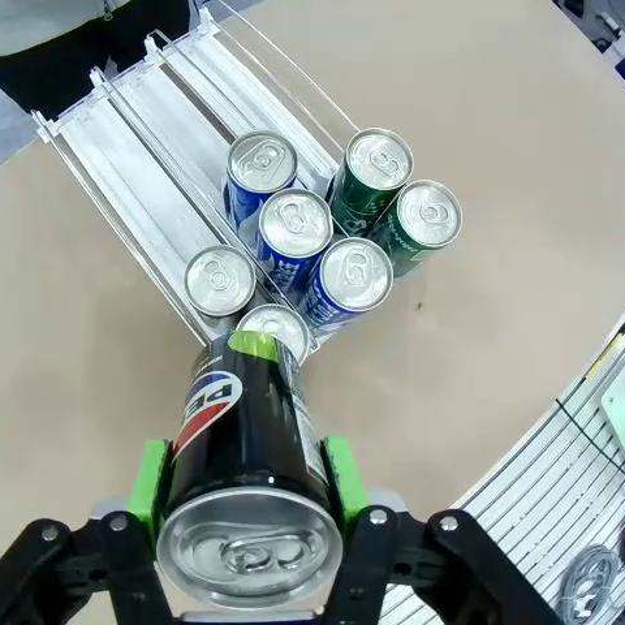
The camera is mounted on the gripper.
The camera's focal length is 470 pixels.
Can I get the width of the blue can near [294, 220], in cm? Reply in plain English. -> A gripper closing on the blue can near [294, 220] needs an opening of about 4.9 centimetres.
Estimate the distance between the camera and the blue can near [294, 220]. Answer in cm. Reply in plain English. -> The blue can near [294, 220] lies at roughly 31.8 centimetres from the camera.
